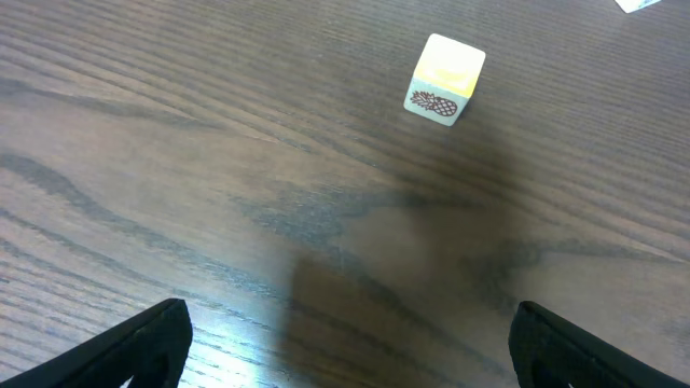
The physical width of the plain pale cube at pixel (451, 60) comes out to 0.03 m.
